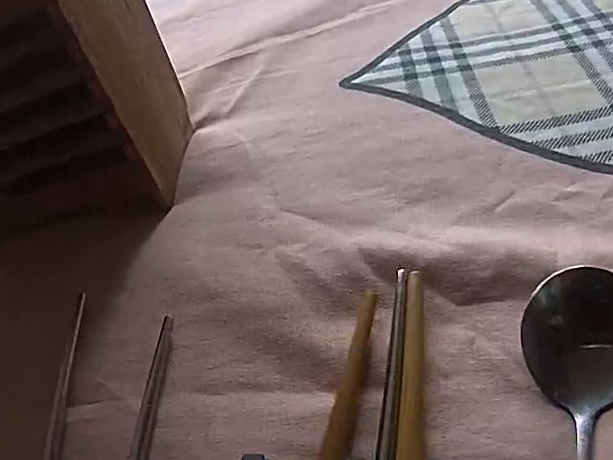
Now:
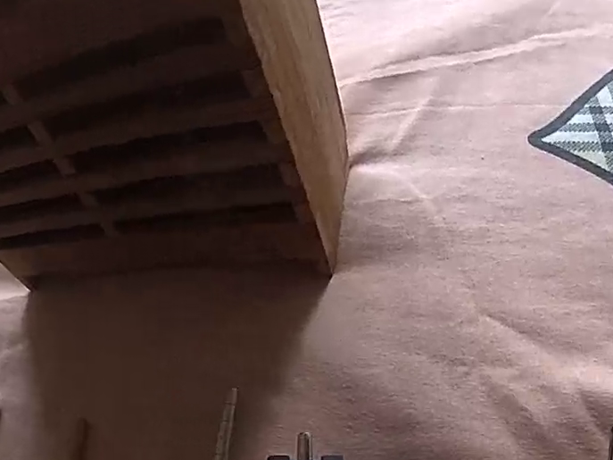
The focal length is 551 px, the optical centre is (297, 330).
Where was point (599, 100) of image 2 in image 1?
[409, 45]
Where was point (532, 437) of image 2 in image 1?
[316, 289]
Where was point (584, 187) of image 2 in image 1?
[382, 108]
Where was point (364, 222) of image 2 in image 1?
[197, 166]
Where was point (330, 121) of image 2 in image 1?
[163, 92]
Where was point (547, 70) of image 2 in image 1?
[369, 31]
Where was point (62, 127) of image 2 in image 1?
out of view
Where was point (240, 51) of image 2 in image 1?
[62, 30]
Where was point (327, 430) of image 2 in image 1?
[153, 311]
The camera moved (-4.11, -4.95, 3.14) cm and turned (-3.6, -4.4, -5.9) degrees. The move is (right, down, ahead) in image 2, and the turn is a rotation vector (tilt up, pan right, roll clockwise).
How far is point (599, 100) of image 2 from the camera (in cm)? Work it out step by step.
In image 1: (409, 45)
Lens distortion: too large to triangulate
Depth by eye ≈ 19.6 cm
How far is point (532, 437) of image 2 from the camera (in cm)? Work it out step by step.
In image 1: (316, 289)
Lens distortion: too large to triangulate
Depth by eye ≈ 13.4 cm
